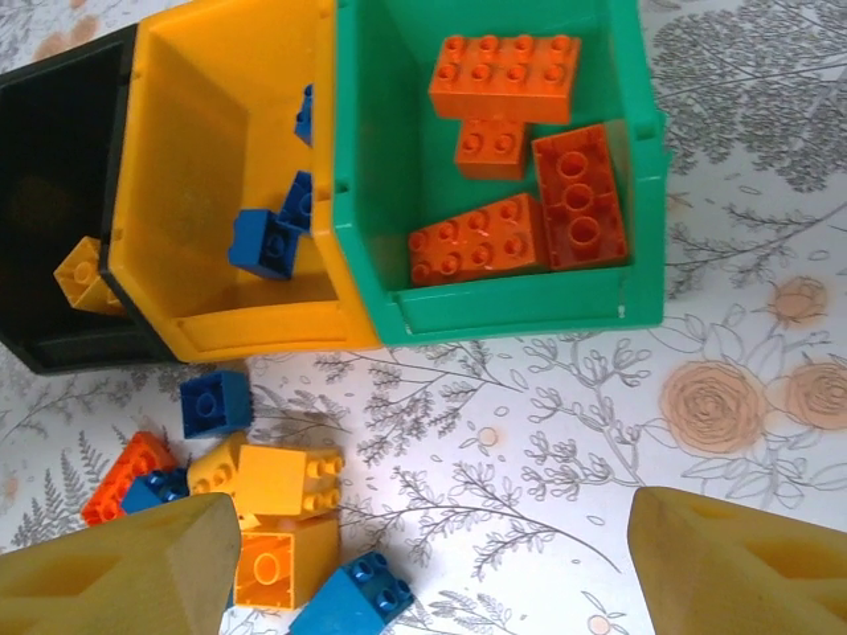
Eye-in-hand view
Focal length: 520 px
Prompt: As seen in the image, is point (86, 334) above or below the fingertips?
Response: above

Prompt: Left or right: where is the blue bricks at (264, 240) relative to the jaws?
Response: left

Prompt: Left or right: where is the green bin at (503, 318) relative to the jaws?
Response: right

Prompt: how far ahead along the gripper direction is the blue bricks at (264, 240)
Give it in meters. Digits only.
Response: 0.196

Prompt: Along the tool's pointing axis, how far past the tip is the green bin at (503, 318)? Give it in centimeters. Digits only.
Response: 12.6

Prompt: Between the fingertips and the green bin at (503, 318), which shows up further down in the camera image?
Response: the fingertips

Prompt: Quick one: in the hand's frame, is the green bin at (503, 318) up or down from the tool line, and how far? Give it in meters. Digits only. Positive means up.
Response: -0.020

